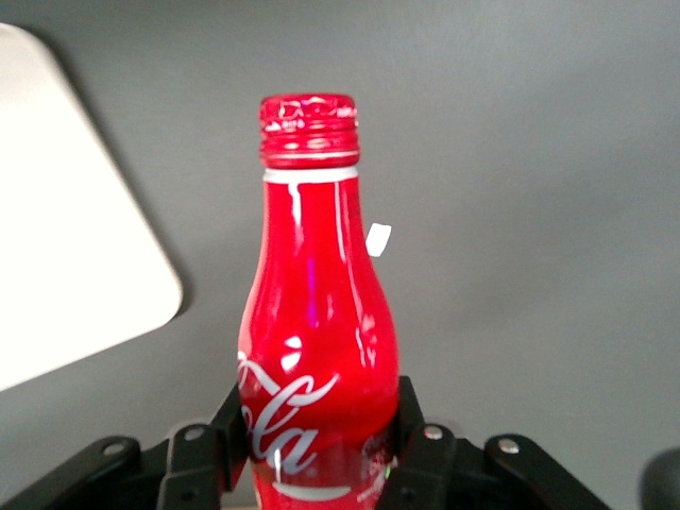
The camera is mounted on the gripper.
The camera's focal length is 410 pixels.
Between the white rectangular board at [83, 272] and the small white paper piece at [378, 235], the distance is 26cm.
